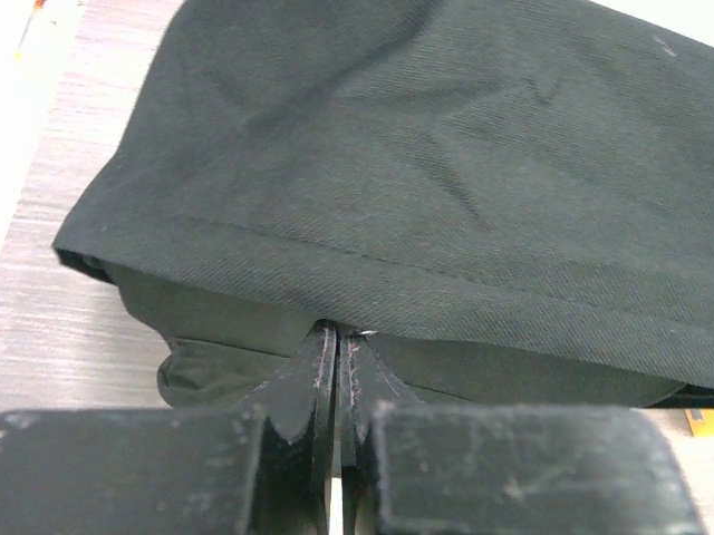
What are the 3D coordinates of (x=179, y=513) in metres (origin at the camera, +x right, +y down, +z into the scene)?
(-0.011, 0.015, 0.029)

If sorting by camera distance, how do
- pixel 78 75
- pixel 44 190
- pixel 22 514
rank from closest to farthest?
pixel 22 514 < pixel 44 190 < pixel 78 75

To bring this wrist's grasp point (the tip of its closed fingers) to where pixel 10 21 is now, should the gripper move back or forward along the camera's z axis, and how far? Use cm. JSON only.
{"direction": "forward", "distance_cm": 39.2}

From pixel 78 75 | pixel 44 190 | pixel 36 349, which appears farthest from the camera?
pixel 78 75

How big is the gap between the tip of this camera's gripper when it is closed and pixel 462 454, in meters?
0.118

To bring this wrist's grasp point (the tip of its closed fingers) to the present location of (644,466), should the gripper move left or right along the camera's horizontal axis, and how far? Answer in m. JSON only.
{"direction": "right", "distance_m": 0.026}

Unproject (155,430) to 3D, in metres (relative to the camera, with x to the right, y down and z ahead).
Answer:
(-0.014, 0.011, 0.033)

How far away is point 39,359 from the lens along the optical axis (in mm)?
397

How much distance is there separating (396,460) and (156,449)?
0.053 ft

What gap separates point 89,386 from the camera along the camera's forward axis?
15.71 inches

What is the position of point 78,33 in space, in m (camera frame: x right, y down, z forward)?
(-0.315, -0.264, 0.532)

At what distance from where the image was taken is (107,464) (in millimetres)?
31

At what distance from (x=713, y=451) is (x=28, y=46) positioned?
0.879m

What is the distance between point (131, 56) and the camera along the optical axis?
0.536m

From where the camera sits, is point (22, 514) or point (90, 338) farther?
point (90, 338)

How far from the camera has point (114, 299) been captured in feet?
1.411

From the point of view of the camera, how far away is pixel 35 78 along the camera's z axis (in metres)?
0.508

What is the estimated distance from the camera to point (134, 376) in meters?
0.410

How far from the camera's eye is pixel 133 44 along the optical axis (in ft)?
1.781

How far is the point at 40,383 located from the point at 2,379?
0.029 m

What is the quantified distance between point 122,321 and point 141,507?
0.443 metres

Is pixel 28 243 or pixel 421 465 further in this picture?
pixel 28 243

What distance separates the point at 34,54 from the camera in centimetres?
52.5

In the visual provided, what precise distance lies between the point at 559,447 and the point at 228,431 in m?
0.022

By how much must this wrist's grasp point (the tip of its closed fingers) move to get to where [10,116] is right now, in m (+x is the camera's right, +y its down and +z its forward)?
(-0.356, -0.177, 0.341)

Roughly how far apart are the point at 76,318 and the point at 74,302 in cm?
1.5

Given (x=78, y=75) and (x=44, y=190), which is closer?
(x=44, y=190)
